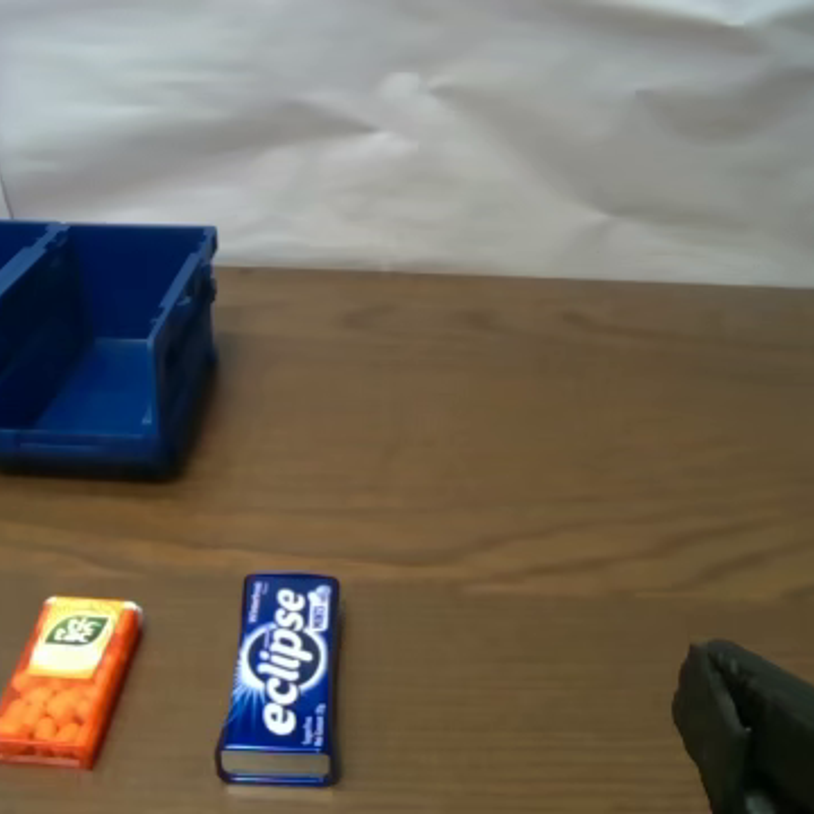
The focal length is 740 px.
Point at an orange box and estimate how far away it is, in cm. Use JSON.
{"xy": [57, 702], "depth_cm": 25.8}
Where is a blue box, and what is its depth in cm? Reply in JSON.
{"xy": [279, 733], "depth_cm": 24.3}
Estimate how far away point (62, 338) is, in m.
0.448
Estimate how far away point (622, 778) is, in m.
0.255
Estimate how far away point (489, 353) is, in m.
0.504
